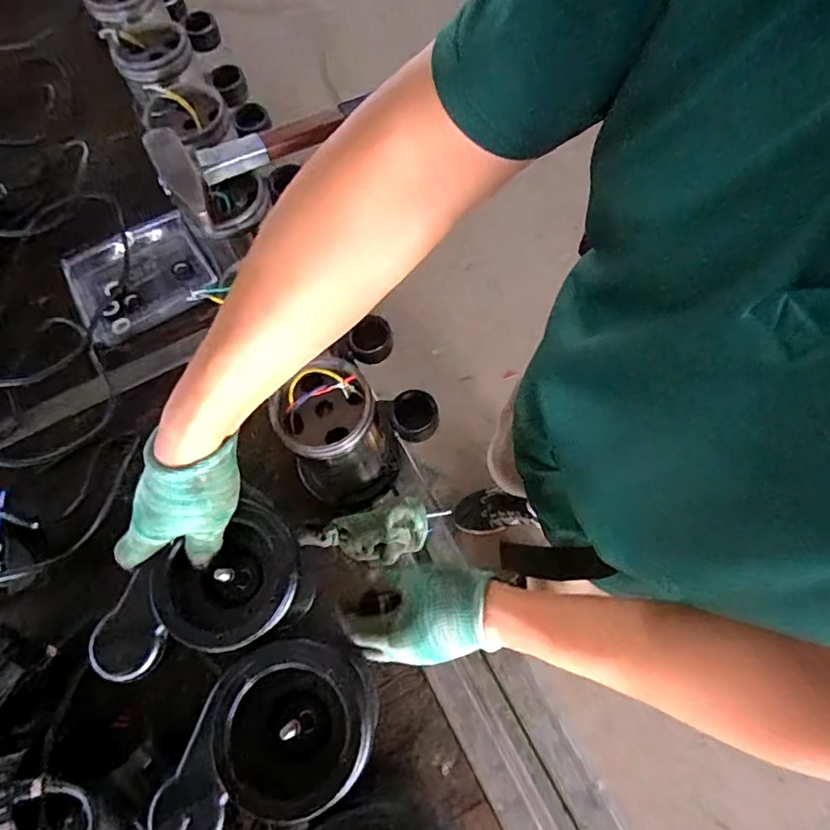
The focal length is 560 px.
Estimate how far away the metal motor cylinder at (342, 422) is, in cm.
55.7
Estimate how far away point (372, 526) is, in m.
0.58
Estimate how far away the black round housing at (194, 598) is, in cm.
46.4
